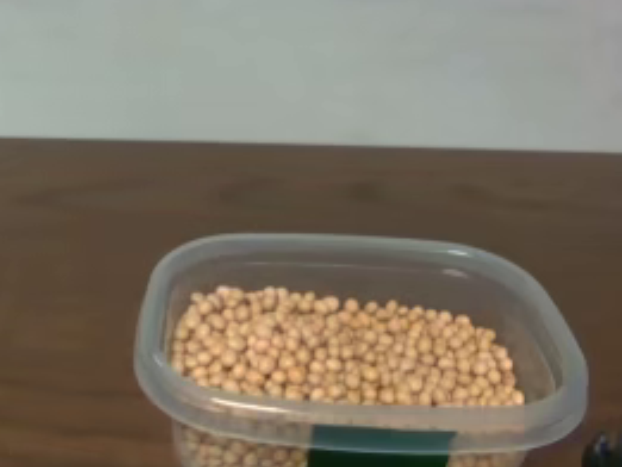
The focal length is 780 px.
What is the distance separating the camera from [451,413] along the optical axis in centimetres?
26.5

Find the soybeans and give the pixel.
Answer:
(346, 349)

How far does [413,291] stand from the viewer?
35.3cm

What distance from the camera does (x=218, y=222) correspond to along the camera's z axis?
502 mm

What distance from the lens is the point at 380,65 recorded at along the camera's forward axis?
591 mm

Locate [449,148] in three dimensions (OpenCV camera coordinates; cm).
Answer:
(10.3, -6.5, 62.5)

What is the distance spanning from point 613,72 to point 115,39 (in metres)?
0.364

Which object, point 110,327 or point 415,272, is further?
point 110,327

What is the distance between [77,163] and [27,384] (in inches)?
10.01

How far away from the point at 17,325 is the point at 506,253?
11.41 inches

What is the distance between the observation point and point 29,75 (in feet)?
1.863

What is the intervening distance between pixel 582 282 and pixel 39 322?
305mm

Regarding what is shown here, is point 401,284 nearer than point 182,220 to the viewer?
Yes

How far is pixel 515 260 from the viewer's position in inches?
19.13

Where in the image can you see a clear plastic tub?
(558, 380)

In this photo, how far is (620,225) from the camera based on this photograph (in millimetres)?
533

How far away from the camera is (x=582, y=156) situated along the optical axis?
628 millimetres

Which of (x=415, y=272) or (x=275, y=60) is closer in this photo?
(x=415, y=272)

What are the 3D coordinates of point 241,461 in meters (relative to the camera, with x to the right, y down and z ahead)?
(-0.025, 0.081, 0.272)
